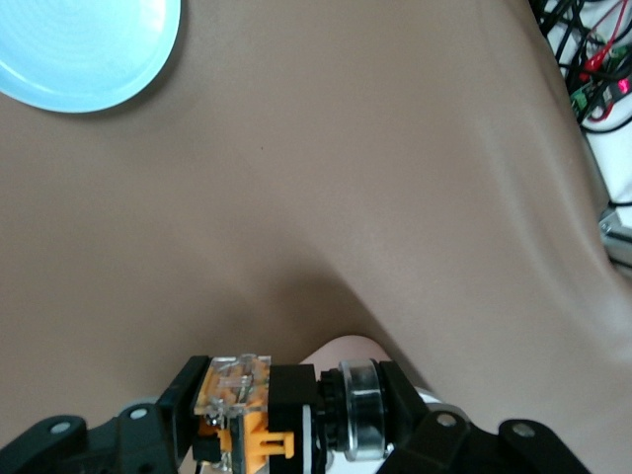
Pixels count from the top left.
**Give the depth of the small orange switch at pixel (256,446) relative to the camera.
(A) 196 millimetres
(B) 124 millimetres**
(B) 124 millimetres

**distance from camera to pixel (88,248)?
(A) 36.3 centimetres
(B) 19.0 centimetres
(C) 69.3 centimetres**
(A) 36.3 centimetres

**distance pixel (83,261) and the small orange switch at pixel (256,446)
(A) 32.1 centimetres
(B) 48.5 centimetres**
(A) 32.1 centimetres

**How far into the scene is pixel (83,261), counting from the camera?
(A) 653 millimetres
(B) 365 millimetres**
(B) 365 millimetres

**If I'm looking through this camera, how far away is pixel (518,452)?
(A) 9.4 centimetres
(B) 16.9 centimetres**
(A) 9.4 centimetres

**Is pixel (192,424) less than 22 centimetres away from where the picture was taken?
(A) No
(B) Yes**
(B) Yes

